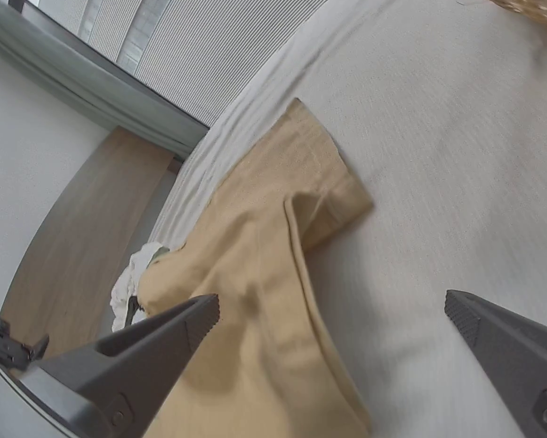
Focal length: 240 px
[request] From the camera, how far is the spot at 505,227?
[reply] 63 mm
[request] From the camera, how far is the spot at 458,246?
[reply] 78 mm
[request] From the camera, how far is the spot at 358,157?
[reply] 154 mm
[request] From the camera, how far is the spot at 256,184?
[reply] 289 mm
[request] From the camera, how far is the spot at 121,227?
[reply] 1103 mm
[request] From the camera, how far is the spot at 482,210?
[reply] 73 mm
